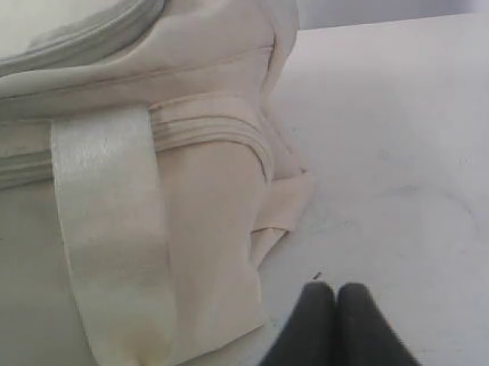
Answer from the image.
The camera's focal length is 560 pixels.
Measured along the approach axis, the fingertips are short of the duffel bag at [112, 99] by 14.3 cm.
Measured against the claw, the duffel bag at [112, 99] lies left.
